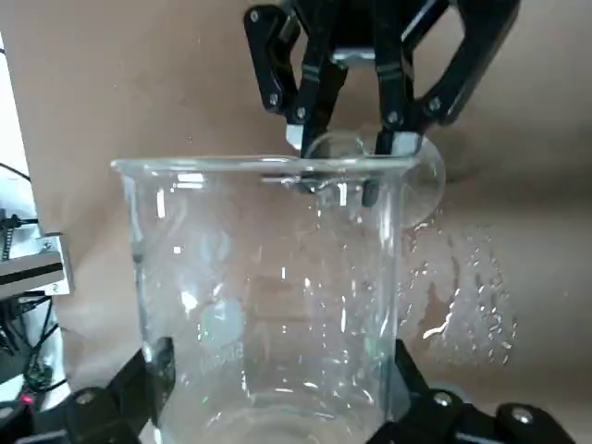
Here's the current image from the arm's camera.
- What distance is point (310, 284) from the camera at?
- ~10 inches.
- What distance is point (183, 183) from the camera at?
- ~8 inches.
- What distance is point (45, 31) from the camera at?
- ~18 inches.
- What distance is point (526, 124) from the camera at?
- ~13 inches.
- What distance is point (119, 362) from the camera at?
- ~19 inches.
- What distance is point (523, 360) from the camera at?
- ~14 inches.
